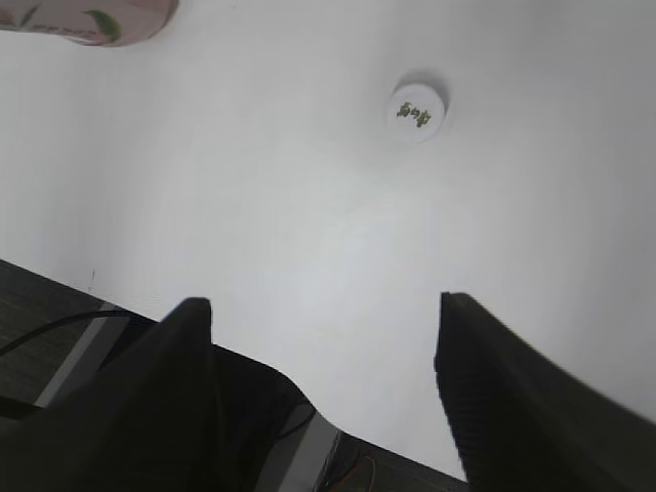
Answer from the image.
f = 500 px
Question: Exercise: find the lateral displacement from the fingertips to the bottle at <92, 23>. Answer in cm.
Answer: left: 9.7 cm

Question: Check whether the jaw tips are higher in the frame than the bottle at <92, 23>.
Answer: no

